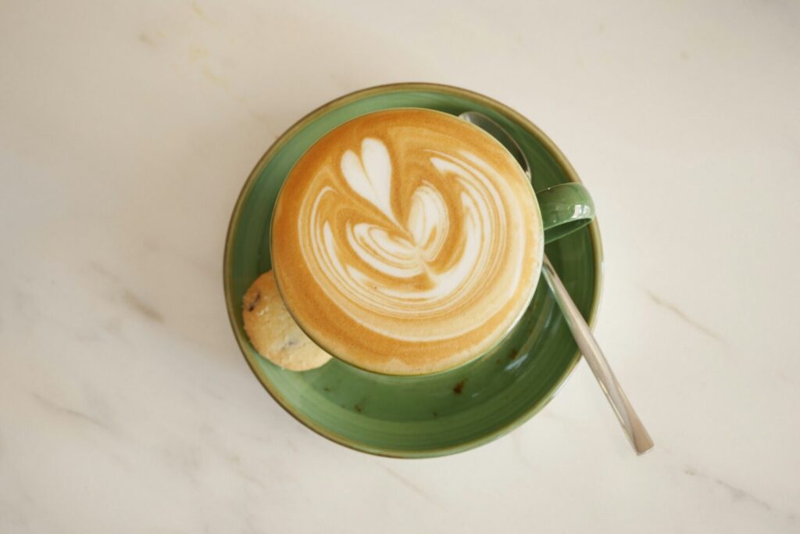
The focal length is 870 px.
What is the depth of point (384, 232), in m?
0.311
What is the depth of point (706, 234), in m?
0.391
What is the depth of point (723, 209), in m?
0.391
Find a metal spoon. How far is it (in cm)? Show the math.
Location: (573, 313)
Edges: (482, 113), (641, 453)
Size in pixels = sqrt((641 - 482)^2 + (453 - 113)^2) = 375 px
Actual size ≈ 14.9 cm
Depth = focal length * actual size / size in pixels = 870 * 14.9 / 375 = 34.6 cm
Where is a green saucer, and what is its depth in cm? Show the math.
Location: (416, 397)
Edges: (294, 125), (502, 432)
Size in pixels = sqrt((502 - 294)^2 + (432 - 125)^2) = 371 px
Actual size ≈ 15.3 cm
Depth = focal length * actual size / size in pixels = 870 * 15.3 / 371 = 35.9 cm
